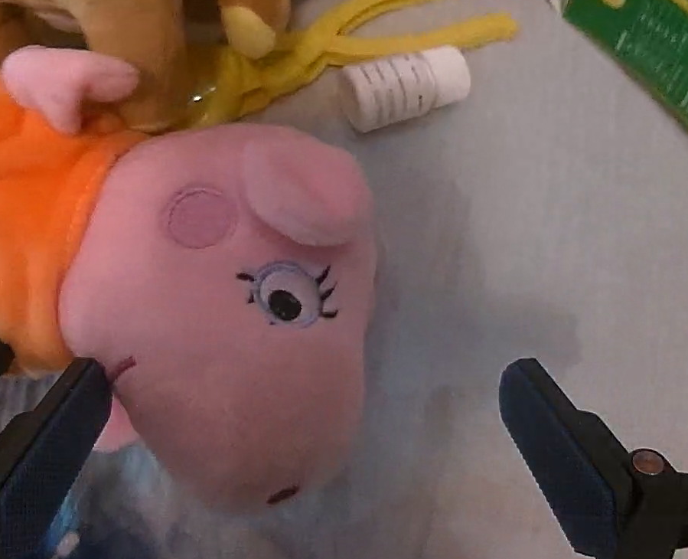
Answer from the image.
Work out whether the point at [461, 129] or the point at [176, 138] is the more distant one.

The point at [461, 129].

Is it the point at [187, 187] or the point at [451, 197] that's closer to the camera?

The point at [187, 187].

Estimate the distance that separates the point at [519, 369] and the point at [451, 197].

0.09 m.

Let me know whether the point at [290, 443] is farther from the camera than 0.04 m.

Yes.

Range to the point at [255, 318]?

0.10 m.

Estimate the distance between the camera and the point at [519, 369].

0.11 m.

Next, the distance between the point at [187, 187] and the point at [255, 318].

0.04 m.

